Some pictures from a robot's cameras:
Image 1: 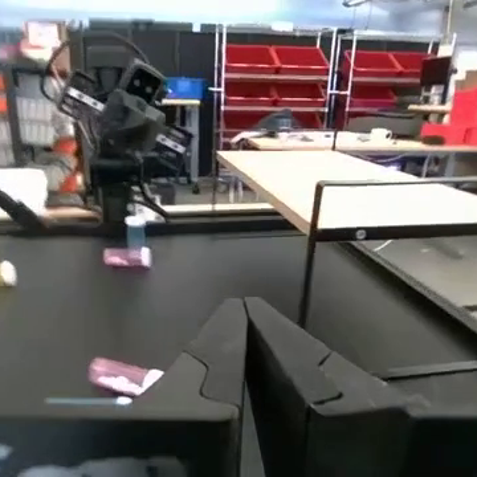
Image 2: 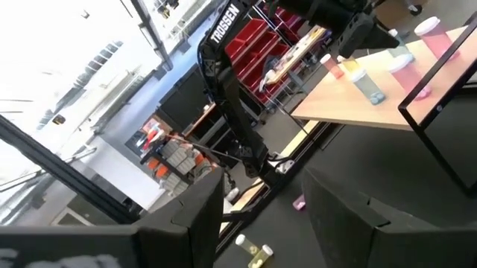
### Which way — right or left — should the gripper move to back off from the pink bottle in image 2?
Left.

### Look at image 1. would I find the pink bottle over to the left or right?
Left.

